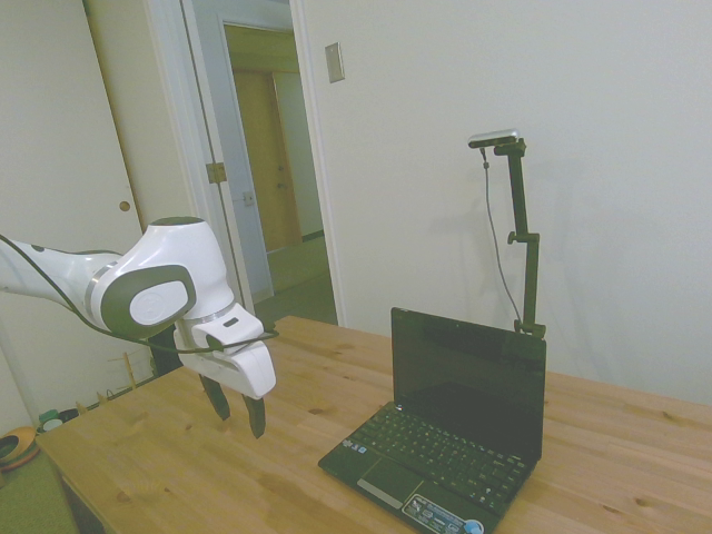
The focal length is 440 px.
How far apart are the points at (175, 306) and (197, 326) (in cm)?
6.7
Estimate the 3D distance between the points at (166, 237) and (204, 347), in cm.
16.0
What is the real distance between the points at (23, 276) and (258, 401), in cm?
34.0
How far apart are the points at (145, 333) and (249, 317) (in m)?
0.14
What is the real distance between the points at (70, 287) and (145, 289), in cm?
12.8
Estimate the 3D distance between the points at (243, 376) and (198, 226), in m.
0.21
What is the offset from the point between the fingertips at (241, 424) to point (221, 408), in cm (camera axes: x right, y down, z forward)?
-3.7, -2.0, 1.5
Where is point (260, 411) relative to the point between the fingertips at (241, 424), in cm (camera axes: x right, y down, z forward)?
4.0, -3.6, -4.4
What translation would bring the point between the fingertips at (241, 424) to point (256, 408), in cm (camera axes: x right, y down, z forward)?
3.6, -4.2, -5.4
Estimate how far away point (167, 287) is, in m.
0.53
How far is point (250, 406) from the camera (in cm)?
64.8
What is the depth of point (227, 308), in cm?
61.7
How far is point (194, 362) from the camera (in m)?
0.69
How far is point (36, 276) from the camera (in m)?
0.53
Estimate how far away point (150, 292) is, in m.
0.52
